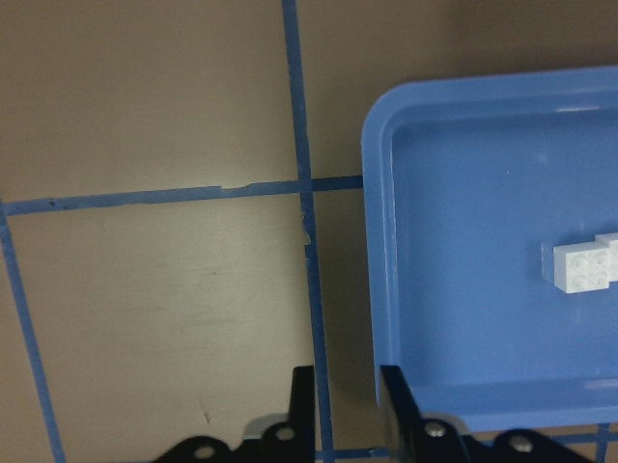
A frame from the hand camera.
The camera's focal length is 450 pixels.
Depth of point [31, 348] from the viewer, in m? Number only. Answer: 0.376
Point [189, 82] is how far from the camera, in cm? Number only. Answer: 32.5
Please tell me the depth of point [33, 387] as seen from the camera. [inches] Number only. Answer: 15.1
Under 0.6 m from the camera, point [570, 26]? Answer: Yes.
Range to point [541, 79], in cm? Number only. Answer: 29.1
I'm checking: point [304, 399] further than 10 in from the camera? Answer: No.
